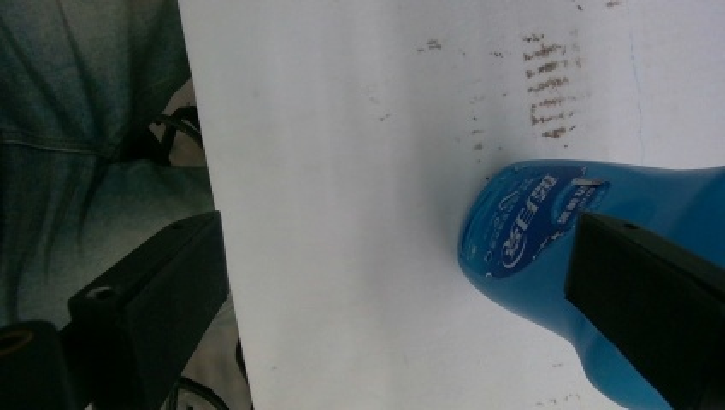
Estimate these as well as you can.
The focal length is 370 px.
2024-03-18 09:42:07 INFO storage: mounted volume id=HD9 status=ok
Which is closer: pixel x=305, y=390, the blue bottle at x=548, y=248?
blue bottle at x=548, y=248

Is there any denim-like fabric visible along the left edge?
Yes, blue denim-like fabric can be seen on the left.

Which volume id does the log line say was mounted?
The log line says the mounted volume id was HD9.

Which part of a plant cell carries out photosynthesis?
The chloroplast

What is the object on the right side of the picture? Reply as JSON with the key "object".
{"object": "blue plastic bottle"}

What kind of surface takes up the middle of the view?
It is a flat, whitish surface with some brown scuff marks.

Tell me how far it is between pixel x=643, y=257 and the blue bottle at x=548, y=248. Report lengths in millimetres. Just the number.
87

